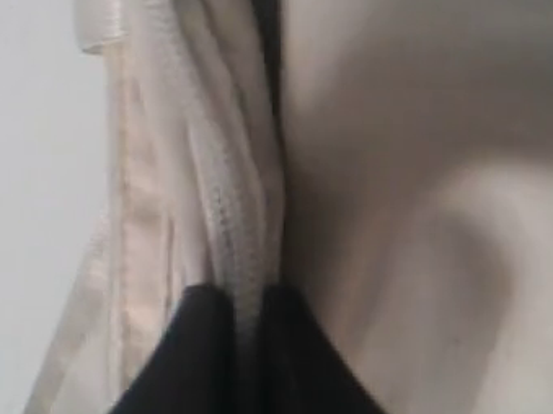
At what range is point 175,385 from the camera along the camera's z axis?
0.293ft

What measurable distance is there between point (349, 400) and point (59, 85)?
30.1cm

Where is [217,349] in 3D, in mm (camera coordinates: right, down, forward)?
(-7, 17, 98)

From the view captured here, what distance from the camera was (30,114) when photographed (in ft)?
1.208

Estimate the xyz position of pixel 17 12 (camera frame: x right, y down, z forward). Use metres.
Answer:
(-0.129, -0.097, 0.387)

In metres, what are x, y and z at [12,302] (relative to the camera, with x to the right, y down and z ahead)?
(-0.117, 0.042, 0.356)

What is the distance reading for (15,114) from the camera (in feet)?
1.229

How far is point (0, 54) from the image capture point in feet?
1.280

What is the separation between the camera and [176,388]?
8.9cm

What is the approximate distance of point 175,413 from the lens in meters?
0.084

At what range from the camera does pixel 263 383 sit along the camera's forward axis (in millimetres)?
98

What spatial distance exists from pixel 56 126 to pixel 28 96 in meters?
0.028

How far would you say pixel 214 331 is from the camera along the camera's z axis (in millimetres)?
101

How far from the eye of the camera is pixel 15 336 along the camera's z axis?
0.352 meters
